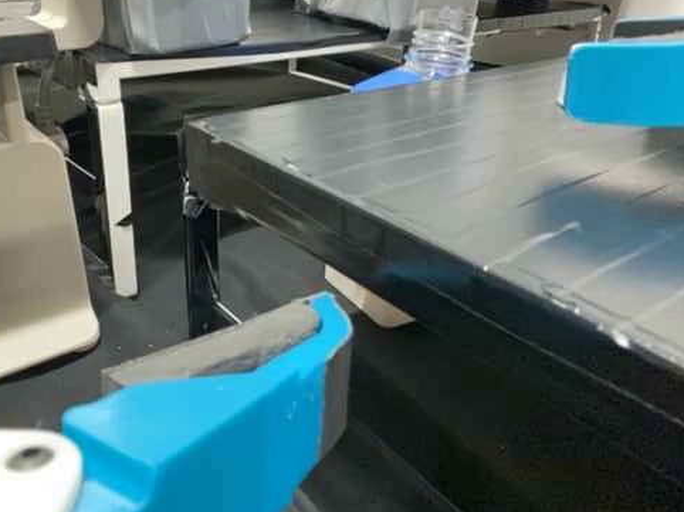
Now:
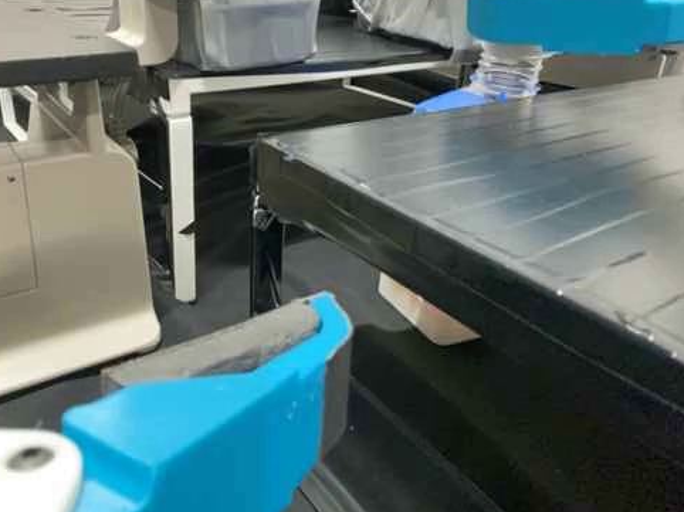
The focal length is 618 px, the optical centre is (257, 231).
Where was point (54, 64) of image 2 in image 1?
out of view
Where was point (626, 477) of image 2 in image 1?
[567, 449]
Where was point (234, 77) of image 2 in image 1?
[165, 60]
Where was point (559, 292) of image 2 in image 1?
[486, 269]
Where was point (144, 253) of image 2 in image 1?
[76, 246]
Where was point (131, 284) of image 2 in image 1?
[65, 280]
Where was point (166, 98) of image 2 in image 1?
[94, 84]
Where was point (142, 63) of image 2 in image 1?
[65, 46]
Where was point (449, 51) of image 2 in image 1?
[386, 32]
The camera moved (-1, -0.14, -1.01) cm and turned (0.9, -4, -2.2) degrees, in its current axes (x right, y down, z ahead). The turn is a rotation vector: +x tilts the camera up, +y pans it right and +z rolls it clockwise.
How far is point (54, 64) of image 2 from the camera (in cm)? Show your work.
Same point in image 1: out of view, so can't triangulate
Estimated depth ≈ 27.3 cm
